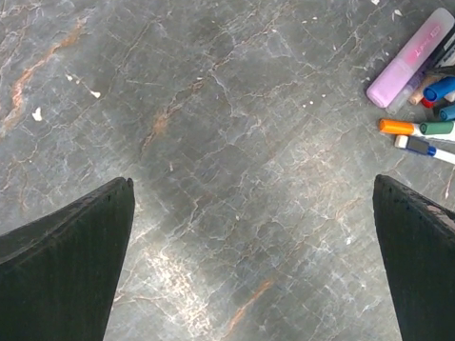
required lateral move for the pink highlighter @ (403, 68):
Right
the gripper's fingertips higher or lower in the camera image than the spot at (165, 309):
Higher
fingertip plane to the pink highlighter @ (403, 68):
0.201m
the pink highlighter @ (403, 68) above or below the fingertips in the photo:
Above
